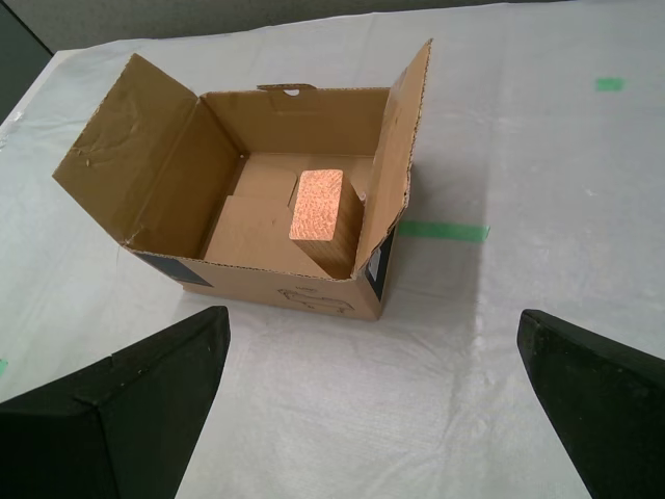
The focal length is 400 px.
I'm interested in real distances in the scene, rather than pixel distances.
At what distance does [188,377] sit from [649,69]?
1.763 ft

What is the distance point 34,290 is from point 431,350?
0.49 m

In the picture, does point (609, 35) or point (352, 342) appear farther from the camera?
point (609, 35)

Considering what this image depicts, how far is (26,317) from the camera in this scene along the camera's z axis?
19.02 inches

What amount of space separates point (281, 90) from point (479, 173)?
0.22 meters

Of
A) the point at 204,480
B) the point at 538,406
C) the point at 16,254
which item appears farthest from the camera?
the point at 16,254

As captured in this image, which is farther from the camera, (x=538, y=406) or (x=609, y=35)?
(x=609, y=35)

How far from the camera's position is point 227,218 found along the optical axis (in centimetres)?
46.9

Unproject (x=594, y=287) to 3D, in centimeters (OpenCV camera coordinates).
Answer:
(21.7, 3.0, 33.8)

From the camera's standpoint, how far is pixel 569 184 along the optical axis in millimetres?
386

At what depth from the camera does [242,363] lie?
0.39m

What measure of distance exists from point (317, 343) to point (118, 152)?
259 mm

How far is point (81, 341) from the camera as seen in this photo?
0.45 m

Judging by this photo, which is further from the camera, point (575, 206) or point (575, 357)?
point (575, 206)

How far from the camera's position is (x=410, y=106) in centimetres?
30.1

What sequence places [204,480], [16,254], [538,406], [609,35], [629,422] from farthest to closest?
[16,254] > [609,35] > [204,480] > [538,406] > [629,422]

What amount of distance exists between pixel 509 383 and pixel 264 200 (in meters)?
0.32

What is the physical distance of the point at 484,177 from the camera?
0.41m

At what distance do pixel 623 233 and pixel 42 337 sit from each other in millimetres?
620

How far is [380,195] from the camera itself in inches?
12.61

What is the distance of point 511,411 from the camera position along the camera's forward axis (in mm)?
313

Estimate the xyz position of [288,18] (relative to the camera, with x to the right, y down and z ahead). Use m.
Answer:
(-0.080, -0.367, 0.627)

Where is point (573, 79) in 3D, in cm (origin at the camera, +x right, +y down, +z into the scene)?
(25.8, -19.0, 43.9)
